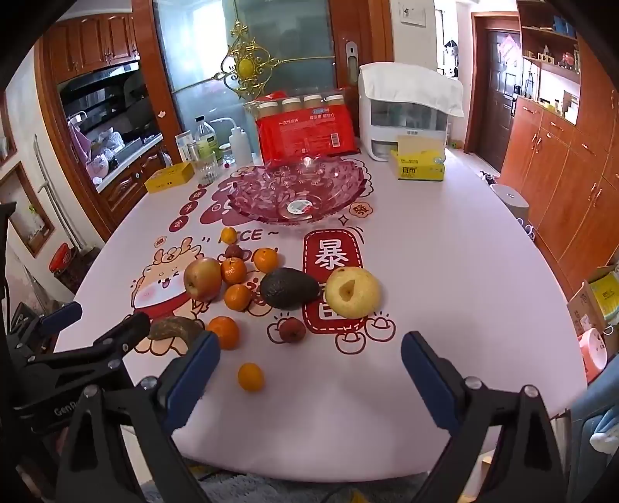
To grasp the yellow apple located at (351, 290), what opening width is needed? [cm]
I'd estimate 7.0 centimeters.
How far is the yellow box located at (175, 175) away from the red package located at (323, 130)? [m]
It comes to 0.505 meters.
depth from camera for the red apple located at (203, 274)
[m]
Roughly 0.315 meters from the viewpoint.
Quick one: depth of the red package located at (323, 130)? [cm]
I'd say 59.9 centimeters.
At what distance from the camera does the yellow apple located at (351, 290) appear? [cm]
It's roughly 29.2 centimeters from the lens.
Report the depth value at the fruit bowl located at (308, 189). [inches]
I'd estimate 21.2 inches.
